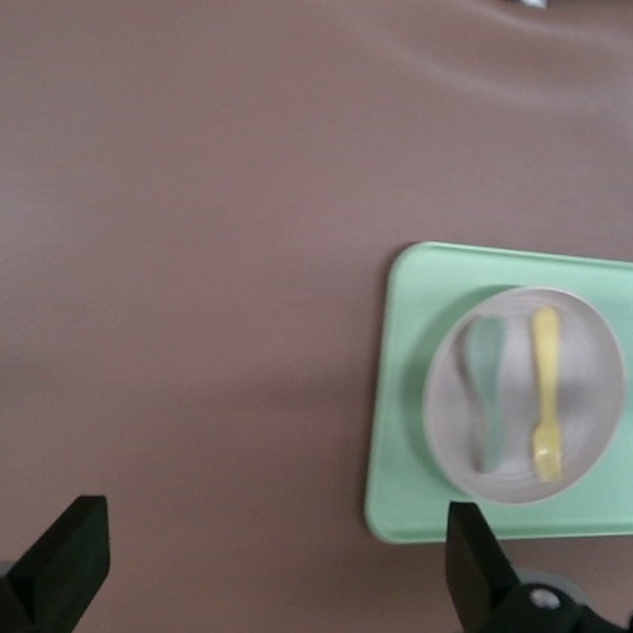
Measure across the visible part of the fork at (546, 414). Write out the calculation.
Real size ≈ 16.1 cm
Opposite edges: (544, 306), (548, 481)
Size in the image = √((548 − 544)² + (481 − 306)²) = 175 px
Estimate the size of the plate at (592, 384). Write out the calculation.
Real size ≈ 19.4 cm
Opposite edges: (524, 288), (524, 503)
Size in the image = 503 − 288 = 215 px
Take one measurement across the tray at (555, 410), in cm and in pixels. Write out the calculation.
Real size ≈ 26.5 cm
Opposite edges: (543, 535), (572, 256)
Size in the image = √((572 − 543)² + (535 − 256)²) = 281 px
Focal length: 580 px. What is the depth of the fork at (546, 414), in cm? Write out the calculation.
Depth = focal length × real size ÷ size in the image = 580 × 16.1 ÷ 175 = 53.4 cm
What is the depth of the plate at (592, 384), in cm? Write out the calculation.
Depth = focal length × real size ÷ size in the image = 580 × 19.4 ÷ 215 = 52.3 cm
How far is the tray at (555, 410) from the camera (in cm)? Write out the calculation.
Depth = focal length × real size ÷ size in the image = 580 × 26.5 ÷ 281 = 54.7 cm
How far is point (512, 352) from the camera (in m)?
0.504
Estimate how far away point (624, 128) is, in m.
0.520
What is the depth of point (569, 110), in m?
0.506
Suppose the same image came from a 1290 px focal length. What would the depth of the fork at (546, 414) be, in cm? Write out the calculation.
Depth = focal length × real size ÷ size in the image = 1290 × 16.1 ÷ 175 = 118.7 cm
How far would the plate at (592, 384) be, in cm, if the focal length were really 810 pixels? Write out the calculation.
Depth = focal length × real size ÷ size in the image = 810 × 19.4 ÷ 215 = 73.1 cm
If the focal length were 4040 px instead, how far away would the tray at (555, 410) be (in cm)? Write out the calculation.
Depth = focal length × real size ÷ size in the image = 4040 × 26.5 ÷ 281 = 381.0 cm
